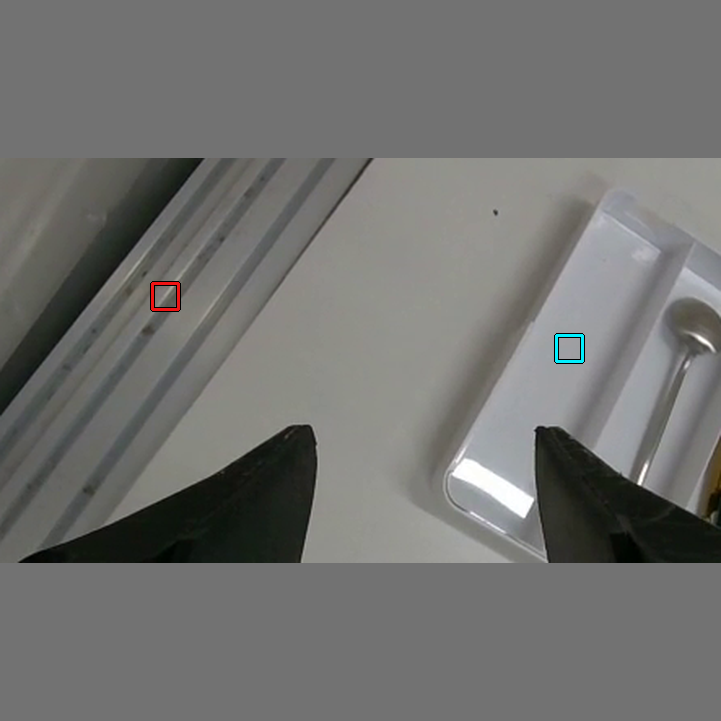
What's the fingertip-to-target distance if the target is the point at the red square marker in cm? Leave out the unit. 35.5
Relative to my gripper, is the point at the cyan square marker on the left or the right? right
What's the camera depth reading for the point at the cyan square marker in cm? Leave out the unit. 47.6
